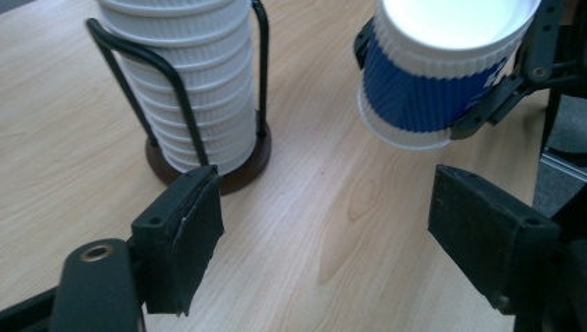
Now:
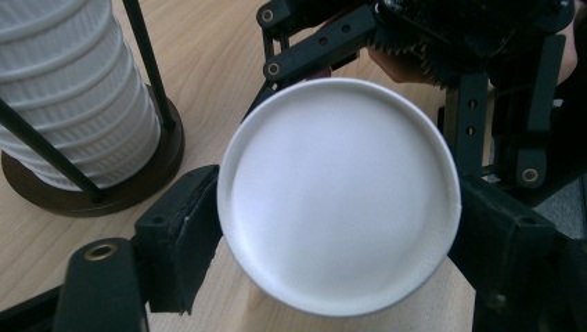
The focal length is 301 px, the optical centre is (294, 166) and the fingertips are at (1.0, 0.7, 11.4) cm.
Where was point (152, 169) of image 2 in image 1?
[248, 167]
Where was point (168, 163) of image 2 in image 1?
[258, 165]
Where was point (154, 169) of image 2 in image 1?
[249, 168]
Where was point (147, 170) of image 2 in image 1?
[244, 167]
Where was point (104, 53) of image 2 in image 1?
[235, 65]
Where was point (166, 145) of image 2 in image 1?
[259, 150]
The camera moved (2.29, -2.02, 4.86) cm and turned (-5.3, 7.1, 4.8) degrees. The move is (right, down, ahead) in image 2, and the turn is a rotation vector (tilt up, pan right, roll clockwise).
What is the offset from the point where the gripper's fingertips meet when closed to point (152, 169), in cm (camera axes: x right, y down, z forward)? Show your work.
In image 1: (248, 167)
Lens distortion: small
Without the rotation = (248, 167) rotated by (5.3, -7.1, -4.8) degrees = (208, 144)
Disparity in x = 208 − 152 = 56 px
Pixels from centre = 208 − 294 = -86 px
Depth = (focal length × move right − pixels from centre × move ahead) ÷ disparity = (301 × 2.29 − (-86) × 4.86) ÷ 56 = (689.29 − (-417.96)) ÷ 56 = 1107.25 ÷ 56 = 19.8 cm
Right of the camera = (x − centre x) × depth ÷ focal length = (152 − 294) × 19.8 ÷ 301 = -9.3 cm
Down from the camera = (y − centre y) × depth ÷ focal length = (169 − 166) × 19.8 ÷ 301 = 0.2 cm
Offset = (right, down, depth) − fingertips = (-9.3, 0.2, 19.8) − (1.0, 0.7, 11.4) = (-10.3, -0.5, 8.4) cm
Between the fingers? no
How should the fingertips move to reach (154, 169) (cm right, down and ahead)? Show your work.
In image 1: (249, 168)
Lens distortion: small
Without the rotation = (249, 168) rotated by (5.3, -7.1, -4.8) degrees = (209, 145)
Disparity in x = 209 − 154 = 55 px
Pixels from centre = 209 − 294 = -85 px
Depth = (focal length × move right − pixels from centre × move ahead) ÷ disparity = (301 × 2.29 − (-85) × 4.86) ÷ 55 = (689.29 − (-413.1)) ÷ 55 = 1102.39 ÷ 55 = 20.0 cm
Right of the camera = (x − centre x) × depth ÷ focal length = (154 − 294) × 20.0 ÷ 301 = -9.3 cm
Down from the camera = (y − centre y) × depth ÷ focal length = (169 − 166) × 20.0 ÷ 301 = 0.2 cm
Offset = (right, down, depth) − fingertips = (-9.3, 0.2, 20.0) − (1.0, 0.7, 11.4) = (-10.3, -0.5, 8.6) cm
Between the fingers? no
